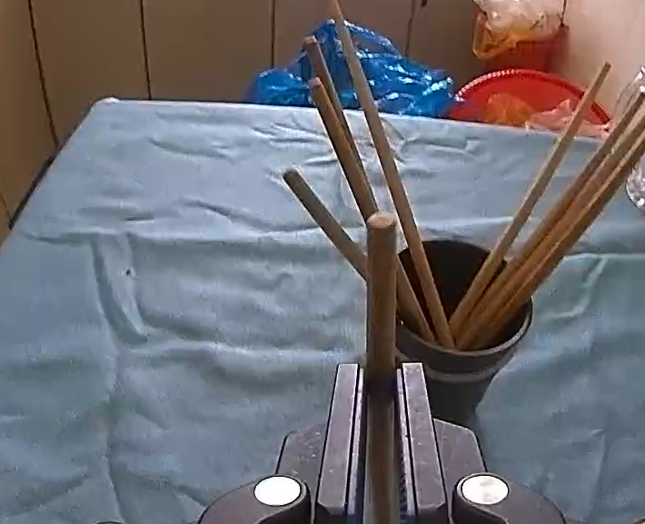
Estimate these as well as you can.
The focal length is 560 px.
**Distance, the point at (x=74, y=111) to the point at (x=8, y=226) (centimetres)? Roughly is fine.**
It comes to 42 centimetres.

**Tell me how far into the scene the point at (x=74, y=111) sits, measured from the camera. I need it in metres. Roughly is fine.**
Estimated at 1.58 metres.

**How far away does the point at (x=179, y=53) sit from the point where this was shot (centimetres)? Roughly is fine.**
Looks like 144 centimetres.

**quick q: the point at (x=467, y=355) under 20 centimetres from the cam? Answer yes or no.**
no

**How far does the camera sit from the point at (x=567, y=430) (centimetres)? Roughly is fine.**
Roughly 33 centimetres.

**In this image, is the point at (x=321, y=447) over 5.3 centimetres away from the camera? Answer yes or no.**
yes

